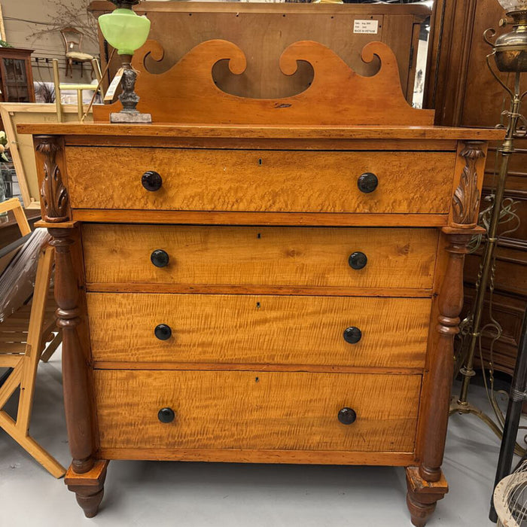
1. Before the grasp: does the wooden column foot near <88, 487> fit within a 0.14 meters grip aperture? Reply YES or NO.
YES.
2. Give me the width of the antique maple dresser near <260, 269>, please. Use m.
1.07
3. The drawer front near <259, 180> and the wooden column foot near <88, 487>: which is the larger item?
drawer front
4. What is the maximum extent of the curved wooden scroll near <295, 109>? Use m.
0.92
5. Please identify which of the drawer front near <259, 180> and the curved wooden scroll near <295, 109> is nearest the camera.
drawer front
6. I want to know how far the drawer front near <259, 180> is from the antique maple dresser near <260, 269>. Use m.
0.23
